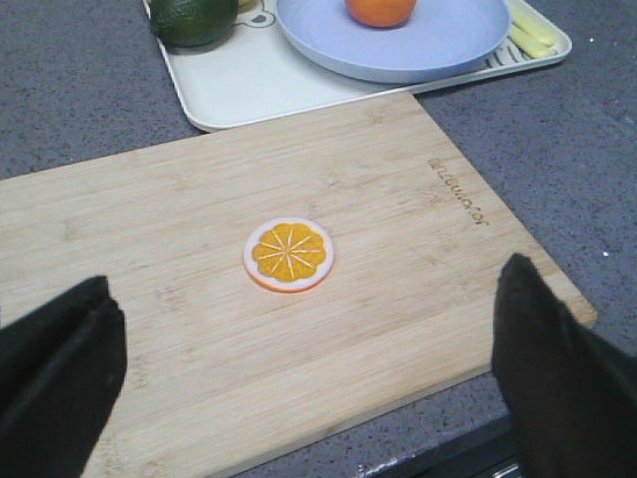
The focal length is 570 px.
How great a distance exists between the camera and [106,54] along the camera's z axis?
517 mm

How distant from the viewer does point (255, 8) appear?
0.577 metres

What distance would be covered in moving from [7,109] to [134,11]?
0.178 metres

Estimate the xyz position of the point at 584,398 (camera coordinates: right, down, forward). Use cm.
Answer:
(3.7, 2.2, 8.1)

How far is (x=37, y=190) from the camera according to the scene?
386 millimetres

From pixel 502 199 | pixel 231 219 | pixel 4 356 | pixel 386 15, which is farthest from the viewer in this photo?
pixel 386 15

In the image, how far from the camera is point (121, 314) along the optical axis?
0.338 feet

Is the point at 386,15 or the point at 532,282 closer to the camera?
the point at 532,282

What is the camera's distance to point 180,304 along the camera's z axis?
335mm

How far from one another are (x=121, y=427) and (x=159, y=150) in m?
0.201

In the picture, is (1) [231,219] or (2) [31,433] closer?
(2) [31,433]

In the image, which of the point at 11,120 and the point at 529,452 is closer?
the point at 529,452

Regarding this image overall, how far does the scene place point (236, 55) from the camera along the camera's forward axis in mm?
522

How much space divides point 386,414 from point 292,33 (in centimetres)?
36.0

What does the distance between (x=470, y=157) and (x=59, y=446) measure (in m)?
0.405

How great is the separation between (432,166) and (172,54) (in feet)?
0.882

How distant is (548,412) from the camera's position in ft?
0.294

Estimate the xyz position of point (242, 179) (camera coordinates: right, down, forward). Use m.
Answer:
(-0.054, -0.042, 0.401)

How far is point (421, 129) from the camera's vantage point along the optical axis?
0.443 metres

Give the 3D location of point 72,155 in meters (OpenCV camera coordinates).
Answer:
(-0.185, -0.063, 0.430)

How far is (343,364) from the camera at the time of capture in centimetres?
31.6

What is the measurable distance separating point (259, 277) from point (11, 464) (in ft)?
0.887

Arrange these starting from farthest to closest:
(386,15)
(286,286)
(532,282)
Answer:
(386,15) → (286,286) → (532,282)
